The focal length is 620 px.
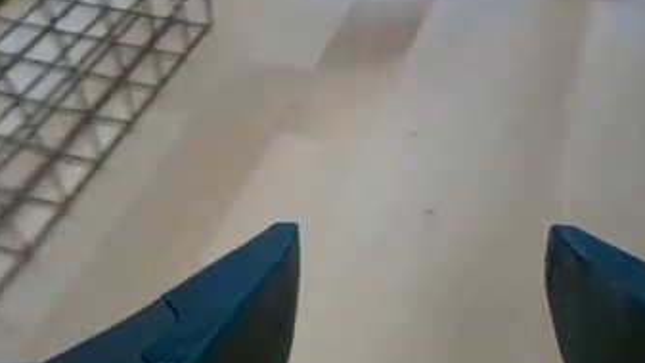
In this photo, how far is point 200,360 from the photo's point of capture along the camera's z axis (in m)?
0.067

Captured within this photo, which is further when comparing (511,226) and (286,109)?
(286,109)

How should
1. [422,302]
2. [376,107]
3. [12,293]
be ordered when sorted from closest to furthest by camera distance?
[422,302] → [12,293] → [376,107]

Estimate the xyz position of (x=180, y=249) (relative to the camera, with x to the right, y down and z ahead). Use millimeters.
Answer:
(-63, 30, 284)

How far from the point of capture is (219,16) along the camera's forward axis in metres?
0.389

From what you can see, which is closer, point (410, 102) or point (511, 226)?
point (511, 226)

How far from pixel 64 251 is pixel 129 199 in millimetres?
37

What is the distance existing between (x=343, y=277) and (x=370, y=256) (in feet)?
0.049

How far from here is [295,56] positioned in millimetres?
357

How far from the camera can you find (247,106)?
33.7 centimetres

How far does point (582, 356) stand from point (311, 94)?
261 millimetres

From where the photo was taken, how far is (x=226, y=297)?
0.079 m

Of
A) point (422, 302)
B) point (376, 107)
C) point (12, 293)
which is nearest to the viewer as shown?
point (422, 302)

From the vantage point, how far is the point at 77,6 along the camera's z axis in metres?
0.413

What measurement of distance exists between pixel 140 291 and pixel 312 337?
79mm

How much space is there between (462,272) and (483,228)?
2.4 centimetres

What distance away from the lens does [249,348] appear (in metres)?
0.084

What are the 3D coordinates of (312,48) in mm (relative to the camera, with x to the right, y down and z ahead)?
(-5, -78, 360)

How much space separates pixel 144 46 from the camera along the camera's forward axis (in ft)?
1.234

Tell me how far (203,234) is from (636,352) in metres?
0.232

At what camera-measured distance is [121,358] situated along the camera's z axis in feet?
0.211

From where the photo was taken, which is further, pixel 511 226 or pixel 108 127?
pixel 108 127

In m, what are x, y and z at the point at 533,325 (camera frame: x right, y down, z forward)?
(0.083, 0.057, 0.241)
